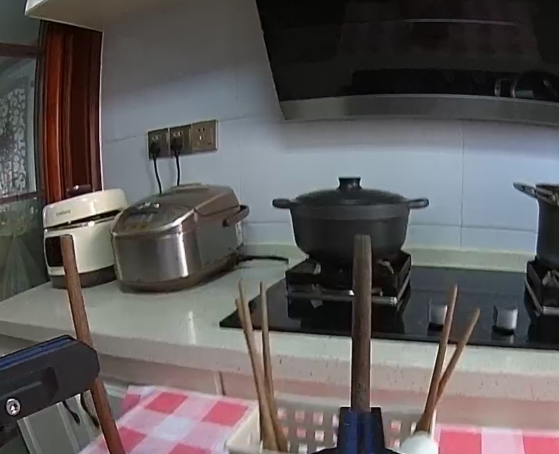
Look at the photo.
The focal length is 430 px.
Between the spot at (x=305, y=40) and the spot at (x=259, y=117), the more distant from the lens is the spot at (x=259, y=117).
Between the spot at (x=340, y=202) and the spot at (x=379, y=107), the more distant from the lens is the spot at (x=379, y=107).
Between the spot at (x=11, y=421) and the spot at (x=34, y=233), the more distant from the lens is the spot at (x=34, y=233).
